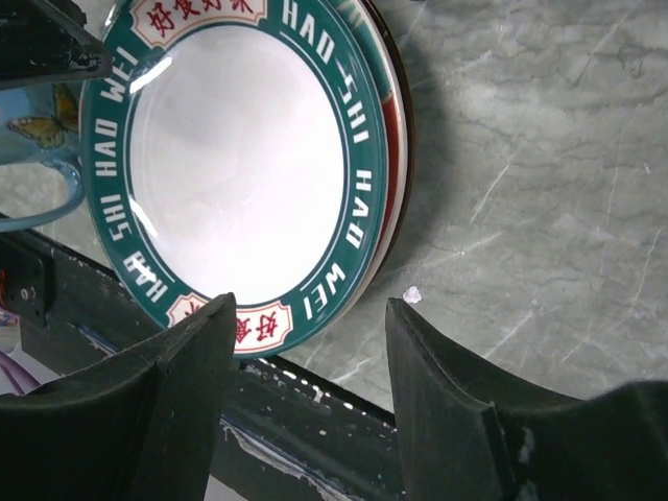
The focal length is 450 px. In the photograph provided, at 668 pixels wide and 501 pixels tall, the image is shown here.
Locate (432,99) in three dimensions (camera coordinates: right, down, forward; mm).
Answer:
(47, -72, 216)

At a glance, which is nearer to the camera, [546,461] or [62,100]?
[546,461]

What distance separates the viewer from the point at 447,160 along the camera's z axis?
218 millimetres

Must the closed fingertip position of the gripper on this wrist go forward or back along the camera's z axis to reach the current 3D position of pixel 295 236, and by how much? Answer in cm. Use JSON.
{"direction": "forward", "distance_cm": 8.2}

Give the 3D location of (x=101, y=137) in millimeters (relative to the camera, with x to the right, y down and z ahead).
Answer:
(-141, -69, 271)

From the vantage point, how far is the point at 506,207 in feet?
0.688

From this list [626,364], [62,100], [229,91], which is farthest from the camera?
[62,100]

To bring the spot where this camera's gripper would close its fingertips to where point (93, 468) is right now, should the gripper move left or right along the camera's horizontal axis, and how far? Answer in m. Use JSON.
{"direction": "left", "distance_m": 0.023}

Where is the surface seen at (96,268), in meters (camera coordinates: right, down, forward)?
(-0.197, 0.015, 0.370)

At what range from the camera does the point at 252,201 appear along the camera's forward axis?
0.244 metres

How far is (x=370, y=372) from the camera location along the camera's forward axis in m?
0.262

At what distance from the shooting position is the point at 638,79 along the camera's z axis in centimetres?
17.7

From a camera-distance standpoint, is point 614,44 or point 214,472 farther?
point 214,472

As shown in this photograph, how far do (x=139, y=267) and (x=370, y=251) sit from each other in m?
0.159

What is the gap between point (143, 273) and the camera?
276 mm

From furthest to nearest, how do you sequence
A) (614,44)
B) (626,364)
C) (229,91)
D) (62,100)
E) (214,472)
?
(214,472)
(62,100)
(229,91)
(626,364)
(614,44)

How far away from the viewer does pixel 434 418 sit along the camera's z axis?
7.8 centimetres

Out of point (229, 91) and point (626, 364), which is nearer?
point (626, 364)

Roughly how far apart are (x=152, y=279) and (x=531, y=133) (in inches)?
8.77

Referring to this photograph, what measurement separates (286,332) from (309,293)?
23 millimetres

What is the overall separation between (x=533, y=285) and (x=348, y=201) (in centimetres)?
9.4

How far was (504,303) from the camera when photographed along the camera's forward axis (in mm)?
219

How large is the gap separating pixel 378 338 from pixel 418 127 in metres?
0.116

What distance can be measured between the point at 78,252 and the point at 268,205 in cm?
23.0

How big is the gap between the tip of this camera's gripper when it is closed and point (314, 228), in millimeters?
80

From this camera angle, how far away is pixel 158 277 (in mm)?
274

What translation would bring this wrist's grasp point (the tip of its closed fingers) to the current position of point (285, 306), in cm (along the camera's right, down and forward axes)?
(-1.7, 1.1, 8.5)
